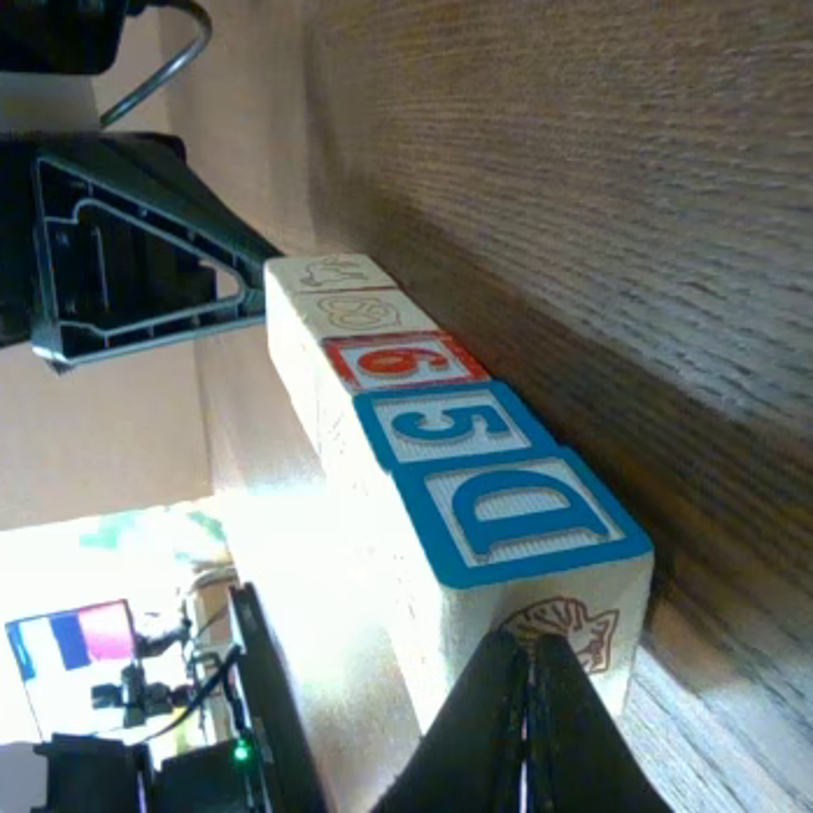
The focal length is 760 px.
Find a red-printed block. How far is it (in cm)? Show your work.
Position in the image: (404, 359)
Endpoints: (333, 366), (470, 355)
Size in pixels = √((470 - 333)² + (366 - 355)²) = 137 px
Physical size ≈ 2.8 cm
Distance from the camera = focal length · physical size / size in pixels = 760 · 2.8 / 137 = 15.5 cm
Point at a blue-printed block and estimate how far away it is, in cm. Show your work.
Position in the image: (446, 420)
Endpoints: (365, 433), (529, 410)
Size in pixels = √((529 - 365)² + (433 - 410)²) = 166 px
Physical size ≈ 3.0 cm
Distance from the camera = focal length · physical size / size in pixels = 760 · 3.0 / 166 = 13.7 cm
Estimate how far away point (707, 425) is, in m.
0.098
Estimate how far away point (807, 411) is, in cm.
8.3
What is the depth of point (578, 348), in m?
0.124
